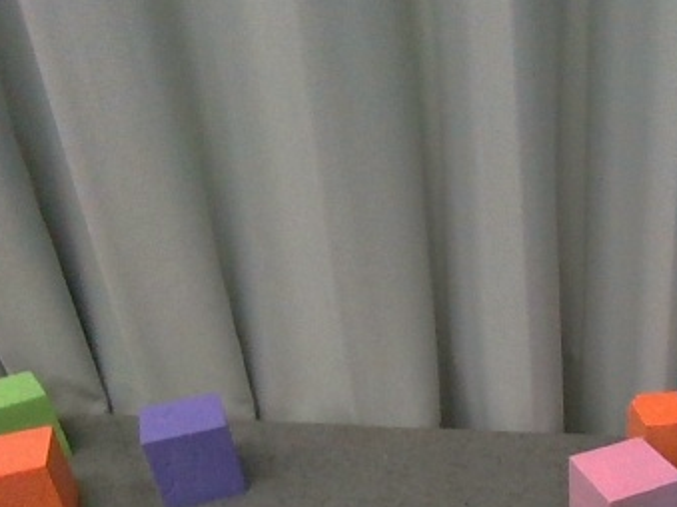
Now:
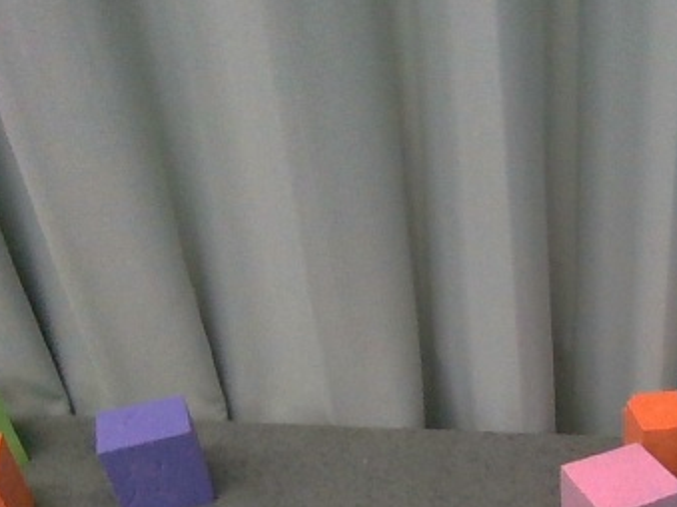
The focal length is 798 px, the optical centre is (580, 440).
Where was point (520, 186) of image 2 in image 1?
[532, 200]
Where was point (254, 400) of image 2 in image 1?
[281, 400]
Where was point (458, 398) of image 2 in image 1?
[472, 399]
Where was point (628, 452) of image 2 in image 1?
[631, 445]
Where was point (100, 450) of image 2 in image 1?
[144, 441]
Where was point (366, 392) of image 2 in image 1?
[386, 392]
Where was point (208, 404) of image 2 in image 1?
[238, 404]
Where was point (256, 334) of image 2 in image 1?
[285, 337]
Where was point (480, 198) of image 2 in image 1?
[495, 211]
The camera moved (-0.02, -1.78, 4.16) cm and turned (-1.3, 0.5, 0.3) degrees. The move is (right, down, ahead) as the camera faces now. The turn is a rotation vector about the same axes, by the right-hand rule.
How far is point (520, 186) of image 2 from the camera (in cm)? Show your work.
Match in image 1: (532, 200)
Lens distortion: small
Corrected for the turn = (532, 200) rotated by (1.3, -0.5, -0.3) degrees = (523, 180)
Disparity in y = 180 − 186 = -6 px, too small to triangulate
Depth by eye ≈ 56.6 cm
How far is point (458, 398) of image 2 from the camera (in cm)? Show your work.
Match in image 1: (472, 399)
Lens distortion: small
Corrected for the turn = (472, 399) rotated by (1.3, -0.5, -0.3) degrees = (464, 381)
Disparity in y = 381 − 398 = -17 px
Pixels from centre = 381 − 440 = -59 px
Depth = (focal length × move down − pixels from centre × move ahead) / disparity = (798 × (-1.78) − (-59) × 4.16) / (-17) = (-1420.44 − (-245.44)) / (-17) = -1175 / (-17) = 69.1 cm
